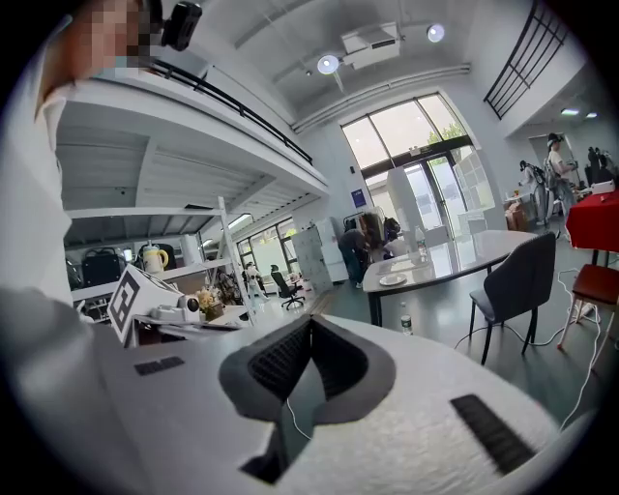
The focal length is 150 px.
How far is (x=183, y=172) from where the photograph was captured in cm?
165.3

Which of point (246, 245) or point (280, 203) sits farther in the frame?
point (246, 245)

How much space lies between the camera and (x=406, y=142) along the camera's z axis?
3.257 metres

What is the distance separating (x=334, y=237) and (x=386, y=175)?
2.380 metres

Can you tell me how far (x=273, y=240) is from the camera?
5.360 meters

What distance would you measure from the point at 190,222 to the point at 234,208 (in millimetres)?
2111

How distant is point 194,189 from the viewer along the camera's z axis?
215.1 cm

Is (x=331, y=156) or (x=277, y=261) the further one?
(x=277, y=261)

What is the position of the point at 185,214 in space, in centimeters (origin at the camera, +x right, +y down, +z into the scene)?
(-98.4, -21.3, 91.1)

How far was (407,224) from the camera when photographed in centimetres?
219.8

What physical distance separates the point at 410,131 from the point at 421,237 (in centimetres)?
435.0

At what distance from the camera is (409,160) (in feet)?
10.701

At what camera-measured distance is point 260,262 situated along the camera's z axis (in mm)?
5664

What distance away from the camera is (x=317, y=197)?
4.201m

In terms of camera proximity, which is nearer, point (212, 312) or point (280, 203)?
point (212, 312)

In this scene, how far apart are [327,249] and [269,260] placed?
2726mm

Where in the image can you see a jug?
[155,258]

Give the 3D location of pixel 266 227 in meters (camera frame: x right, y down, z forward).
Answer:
(-1.731, -0.528, 5.348)
